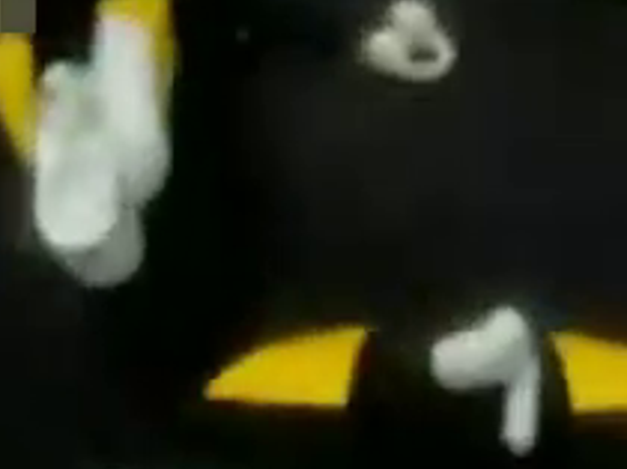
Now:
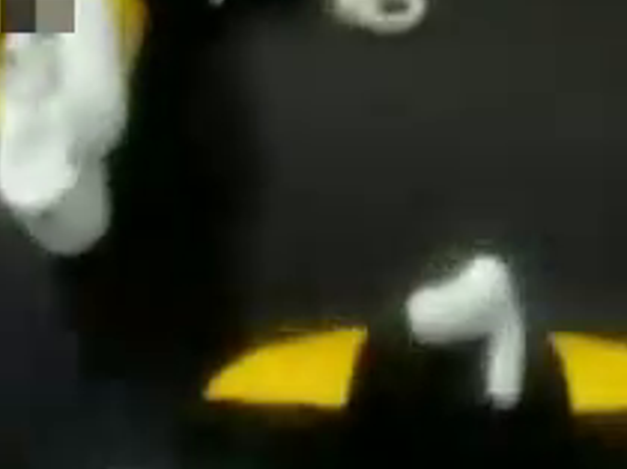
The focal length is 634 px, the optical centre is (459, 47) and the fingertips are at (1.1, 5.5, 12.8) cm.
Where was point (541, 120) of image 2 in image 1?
[564, 175]
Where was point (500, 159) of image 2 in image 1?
[522, 211]
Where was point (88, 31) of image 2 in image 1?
[125, 71]
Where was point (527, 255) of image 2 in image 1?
[544, 297]
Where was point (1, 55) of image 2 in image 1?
[38, 88]
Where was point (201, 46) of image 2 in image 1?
[236, 79]
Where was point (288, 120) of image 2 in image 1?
[318, 162]
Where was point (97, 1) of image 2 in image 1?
[132, 41]
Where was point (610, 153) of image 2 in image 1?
out of view
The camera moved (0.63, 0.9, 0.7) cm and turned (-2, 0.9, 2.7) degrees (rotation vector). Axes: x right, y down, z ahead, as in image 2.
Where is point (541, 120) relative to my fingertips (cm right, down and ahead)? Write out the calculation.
Same point in image 1: (564, 175)
Lens distortion: small
Corrected for the turn = (564, 175) rotated by (2, -0.9, -2.7) degrees = (559, 147)
Shift in y = 147 - 120 = 27 px
Pixels from centre = 147 - 47 = 100 px
Depth = (focal length * move down - pixels from centre * move ahead) / shift = (634 * 0.9 - 100 * 0.7) / 27 = (570.6 - 70) / 27 = 500.6 / 27 = 18.5 cm
Right of the camera = (x - centre x) * depth / focal length = (541 - 459) * 18.5 / 634 = 2.4 cm
Down from the camera = (y - centre y) * depth / focal length = (120 - 47) * 18.5 / 634 = 2.1 cm
Offset = (right, down, depth) - fingertips = (2.4, 2.1, 18.5) - (1.1, 5.5, 12.8) = (1.3, -3.4, 5.7) cm
Would closing now pinch that exact spot? no
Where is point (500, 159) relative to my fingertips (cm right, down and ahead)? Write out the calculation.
Same point in image 1: (522, 211)
Lens distortion: too large to triangulate
Estimated depth ~ 17.0 cm
Right of the camera = (x - centre x) * depth / focal length = (500 - 459) * 17.0 / 634 = 1.1 cm
Down from the camera = (y - centre y) * depth / focal length = (159 - 47) * 17.0 / 634 = 3.0 cm
Offset = (right, down, depth) - fingertips = (1.1, 3.0, 17.0) - (1.1, 5.5, 12.8) = (0.0, -2.5, 4.2) cm
Would closing now pinch that exact spot? no
